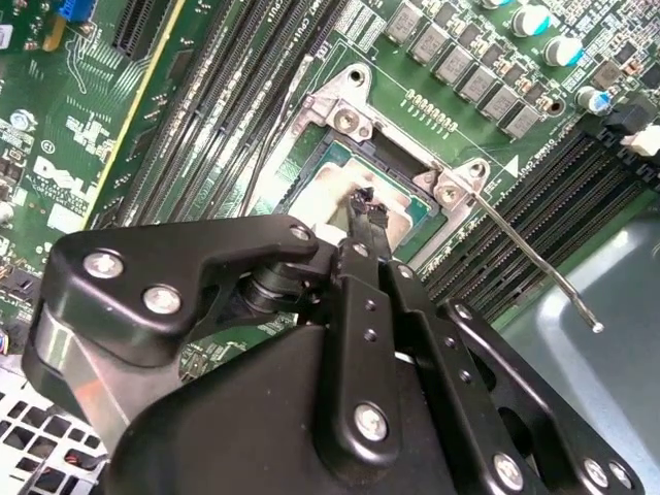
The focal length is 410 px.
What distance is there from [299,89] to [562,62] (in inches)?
3.31

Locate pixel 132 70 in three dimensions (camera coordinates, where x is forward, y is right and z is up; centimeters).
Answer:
(14.1, -6.8, 6.1)

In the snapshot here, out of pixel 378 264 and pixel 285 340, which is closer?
pixel 285 340

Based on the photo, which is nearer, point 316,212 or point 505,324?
point 316,212

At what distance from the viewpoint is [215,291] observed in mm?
97

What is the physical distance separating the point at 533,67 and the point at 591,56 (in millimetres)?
18

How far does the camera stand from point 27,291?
18.3 cm

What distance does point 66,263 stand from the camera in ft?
0.215

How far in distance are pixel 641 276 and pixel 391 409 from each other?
0.443 ft

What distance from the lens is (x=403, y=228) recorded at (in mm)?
159

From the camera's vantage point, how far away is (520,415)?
0.328 feet

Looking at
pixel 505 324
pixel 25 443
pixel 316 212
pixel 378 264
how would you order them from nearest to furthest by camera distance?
pixel 378 264 → pixel 316 212 → pixel 505 324 → pixel 25 443

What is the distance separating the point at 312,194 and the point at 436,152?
0.048 metres

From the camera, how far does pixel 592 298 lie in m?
0.162

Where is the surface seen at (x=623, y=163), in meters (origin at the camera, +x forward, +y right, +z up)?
(0.138, 0.100, 0.028)

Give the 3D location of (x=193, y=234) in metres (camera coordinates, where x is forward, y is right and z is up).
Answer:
(0.091, -0.030, 0.002)

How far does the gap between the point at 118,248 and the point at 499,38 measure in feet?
0.421

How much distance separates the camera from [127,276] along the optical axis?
0.070 meters

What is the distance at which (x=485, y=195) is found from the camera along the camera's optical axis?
0.513 ft

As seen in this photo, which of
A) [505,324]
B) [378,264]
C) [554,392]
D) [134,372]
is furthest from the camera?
[505,324]

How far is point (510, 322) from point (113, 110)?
184 mm

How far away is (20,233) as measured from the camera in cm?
17.4

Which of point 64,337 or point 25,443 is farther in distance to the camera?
point 25,443
